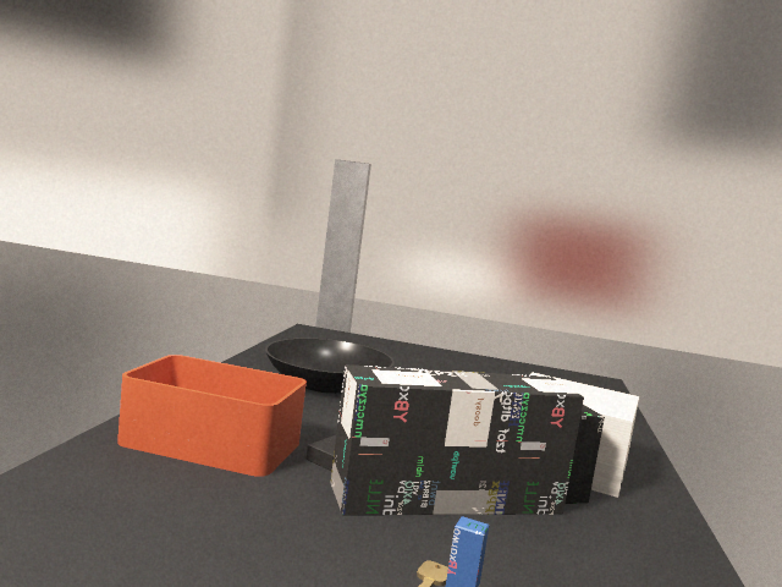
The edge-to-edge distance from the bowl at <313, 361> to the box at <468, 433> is 197 mm.
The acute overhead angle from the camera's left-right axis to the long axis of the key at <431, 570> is 64°.
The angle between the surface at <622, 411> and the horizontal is 1°.
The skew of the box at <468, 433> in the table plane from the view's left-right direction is 15°.
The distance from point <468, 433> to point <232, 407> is 195 mm.
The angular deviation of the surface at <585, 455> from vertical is 0°.
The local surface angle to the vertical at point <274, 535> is 90°.
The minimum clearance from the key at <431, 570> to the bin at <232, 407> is 168 mm.
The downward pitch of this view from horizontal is 9°.
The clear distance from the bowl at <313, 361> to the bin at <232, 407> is 113 mm.
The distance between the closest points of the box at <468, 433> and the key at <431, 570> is 68 mm.
